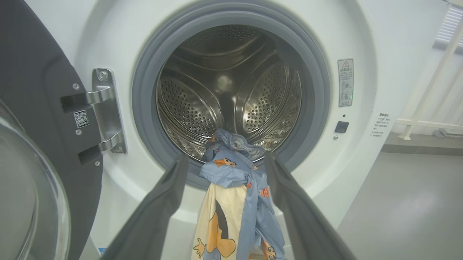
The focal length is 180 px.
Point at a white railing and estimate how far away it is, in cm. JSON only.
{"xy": [413, 122], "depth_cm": 131.9}
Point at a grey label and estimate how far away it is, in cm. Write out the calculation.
Location: (344, 63)
Edges: (345, 59), (346, 106)
Apparent span = sqrt((346 - 345)^2 + (106 - 59)^2) = 47 px
Actual span: about 7.9 cm
Distance from the camera = focal length * actual span / apparent span = 180 * 7.9 / 47 = 30.3 cm
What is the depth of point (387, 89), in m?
0.286
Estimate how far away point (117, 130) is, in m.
0.284
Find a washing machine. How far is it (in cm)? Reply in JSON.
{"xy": [217, 71], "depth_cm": 58.8}
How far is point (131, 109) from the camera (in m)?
0.277
